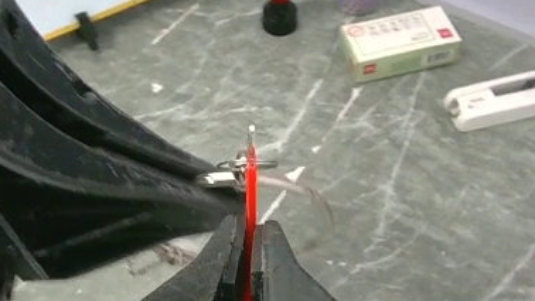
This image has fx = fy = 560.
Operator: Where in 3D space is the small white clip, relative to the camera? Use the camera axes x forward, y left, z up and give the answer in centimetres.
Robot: (53.3, -23.3, 6.4)
